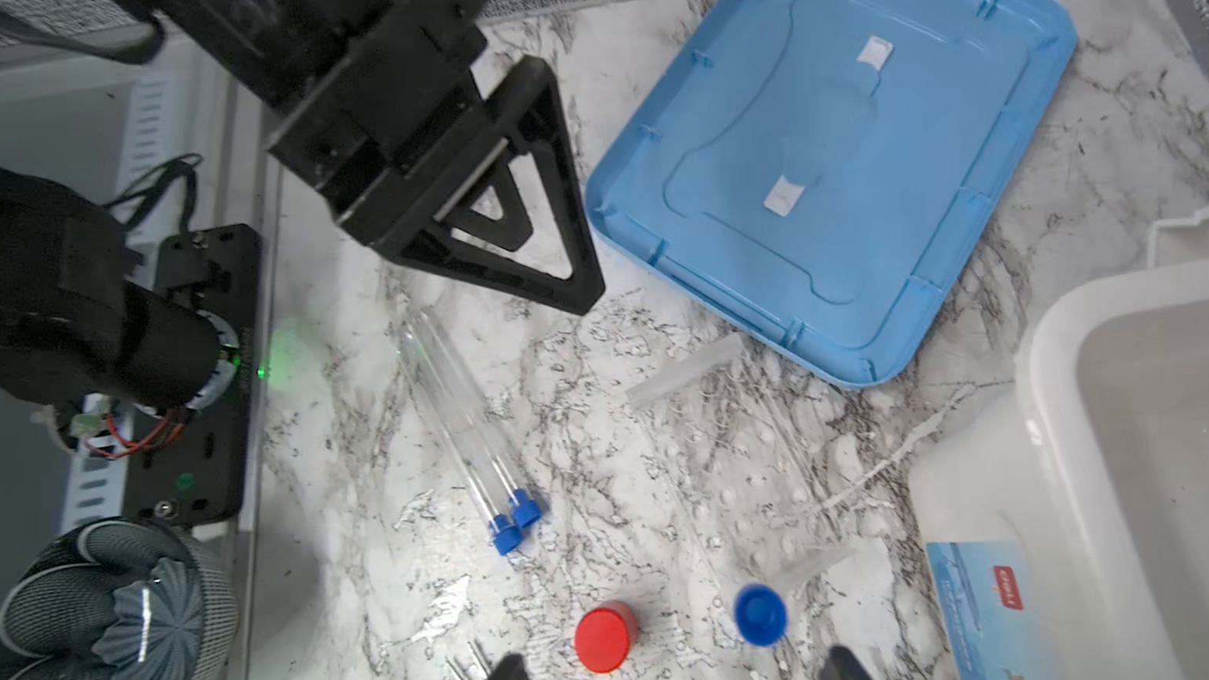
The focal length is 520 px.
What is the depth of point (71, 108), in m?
0.428
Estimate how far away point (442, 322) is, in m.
0.361
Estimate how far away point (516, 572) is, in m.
0.315
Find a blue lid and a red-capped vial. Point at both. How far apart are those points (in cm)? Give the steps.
Blue lid: at (803, 176), depth ≈ 37.1 cm
Red-capped vial: at (606, 631), depth ≈ 26.9 cm
Difference across the image ≈ 28.8 cm
Depth difference = 37.1 − 26.9 = 10.2 cm
Total distance = √(difference across the image² + depth difference²) = √(28.8² + 10.2²) = 30.6 cm
